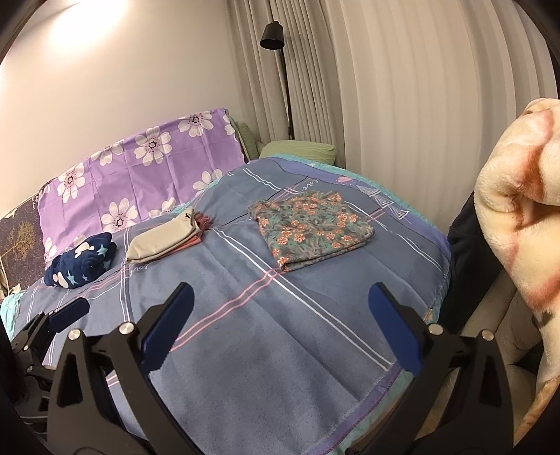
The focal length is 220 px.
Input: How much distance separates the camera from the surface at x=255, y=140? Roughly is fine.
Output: 1.65 meters.
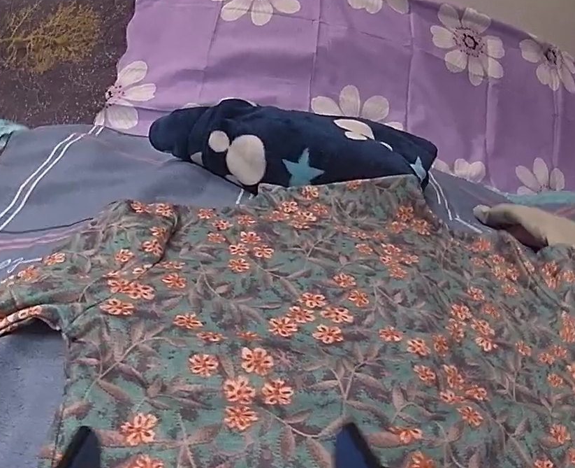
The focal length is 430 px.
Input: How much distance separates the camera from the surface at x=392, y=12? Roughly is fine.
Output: 1.10 meters.
